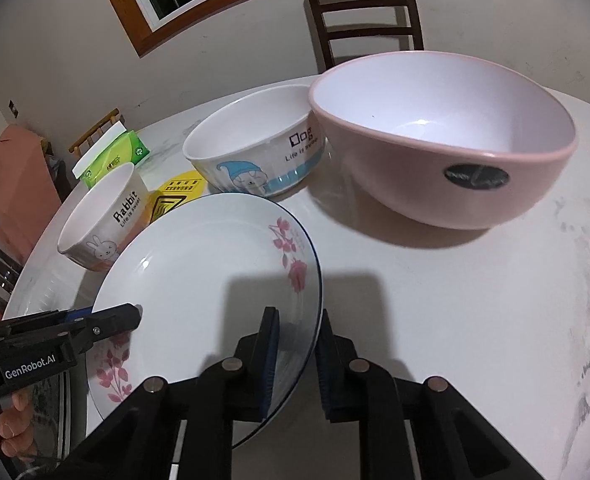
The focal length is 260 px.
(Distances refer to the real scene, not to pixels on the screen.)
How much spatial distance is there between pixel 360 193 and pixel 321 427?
15.1 centimetres

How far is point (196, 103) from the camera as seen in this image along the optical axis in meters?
1.06

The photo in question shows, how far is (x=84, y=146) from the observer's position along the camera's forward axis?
121.3 centimetres

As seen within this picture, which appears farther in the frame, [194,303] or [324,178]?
[324,178]

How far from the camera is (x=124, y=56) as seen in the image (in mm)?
837

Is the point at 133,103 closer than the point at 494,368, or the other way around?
the point at 494,368

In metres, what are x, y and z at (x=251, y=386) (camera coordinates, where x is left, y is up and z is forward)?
(0.013, -0.045, 0.069)

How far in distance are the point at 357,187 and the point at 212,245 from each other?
0.376ft

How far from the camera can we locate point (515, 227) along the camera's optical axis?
0.12 m

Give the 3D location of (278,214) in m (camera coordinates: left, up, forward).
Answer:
(0.009, 0.015, 0.149)

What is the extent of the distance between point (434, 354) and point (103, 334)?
19.2cm

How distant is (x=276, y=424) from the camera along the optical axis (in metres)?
0.10

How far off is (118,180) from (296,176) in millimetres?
205

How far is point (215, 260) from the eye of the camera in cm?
17.4

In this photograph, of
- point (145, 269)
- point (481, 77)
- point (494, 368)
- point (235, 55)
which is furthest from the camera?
point (235, 55)

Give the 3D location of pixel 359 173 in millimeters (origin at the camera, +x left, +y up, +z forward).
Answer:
(-30, 31, 117)

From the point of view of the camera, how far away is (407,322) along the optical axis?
116mm

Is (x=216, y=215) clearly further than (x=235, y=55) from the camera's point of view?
No

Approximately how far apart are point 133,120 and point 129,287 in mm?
1475

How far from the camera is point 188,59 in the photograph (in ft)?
2.86

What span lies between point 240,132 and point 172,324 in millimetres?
178

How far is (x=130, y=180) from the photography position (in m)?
0.19

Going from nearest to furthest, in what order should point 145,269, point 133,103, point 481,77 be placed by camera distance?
1. point 481,77
2. point 145,269
3. point 133,103
